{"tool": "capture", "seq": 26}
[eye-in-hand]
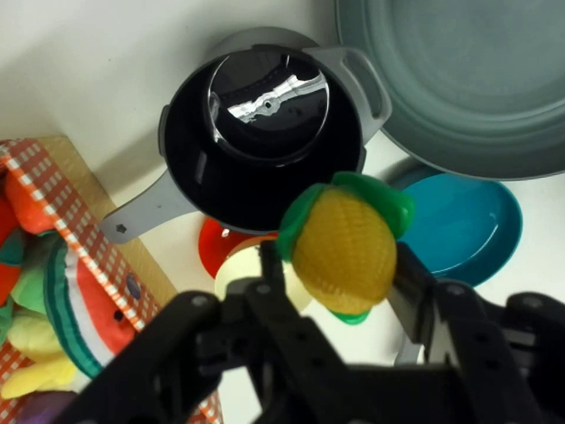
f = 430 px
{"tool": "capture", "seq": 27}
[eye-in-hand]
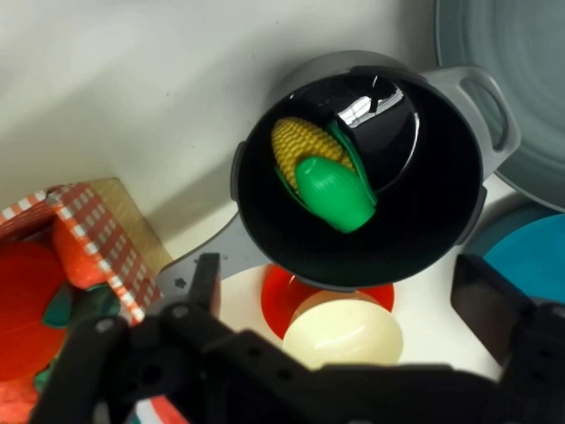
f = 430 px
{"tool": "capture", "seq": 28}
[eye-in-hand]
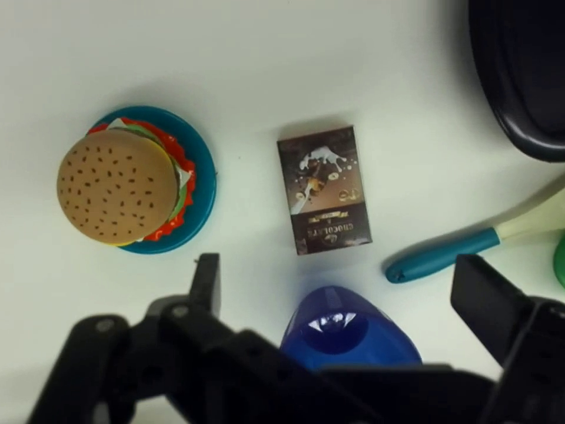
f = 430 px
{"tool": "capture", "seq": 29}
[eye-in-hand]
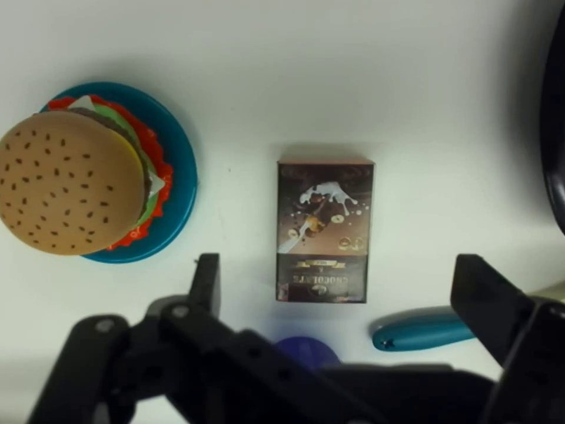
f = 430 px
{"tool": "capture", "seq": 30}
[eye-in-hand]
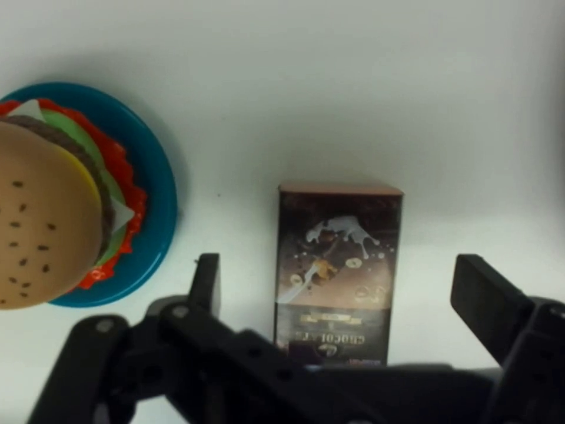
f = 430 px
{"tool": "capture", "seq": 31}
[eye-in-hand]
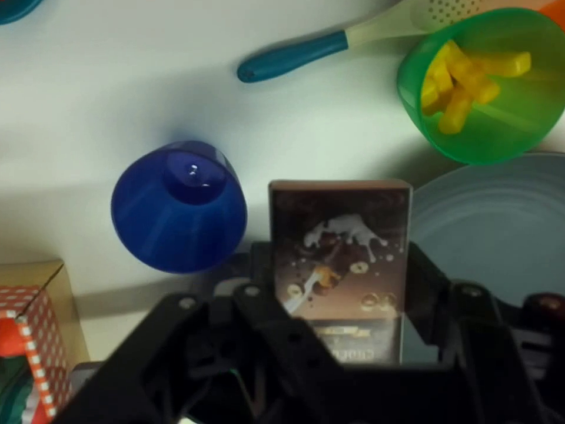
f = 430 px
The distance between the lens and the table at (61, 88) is 11 inches.
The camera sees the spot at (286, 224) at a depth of 6 inches.
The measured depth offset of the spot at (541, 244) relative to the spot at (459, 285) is 9 inches.
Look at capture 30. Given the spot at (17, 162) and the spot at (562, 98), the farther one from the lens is the spot at (562, 98).
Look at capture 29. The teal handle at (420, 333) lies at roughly 10 inches from the camera.
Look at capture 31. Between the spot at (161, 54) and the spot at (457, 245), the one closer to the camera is the spot at (161, 54).
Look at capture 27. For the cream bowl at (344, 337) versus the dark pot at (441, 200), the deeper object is the cream bowl.
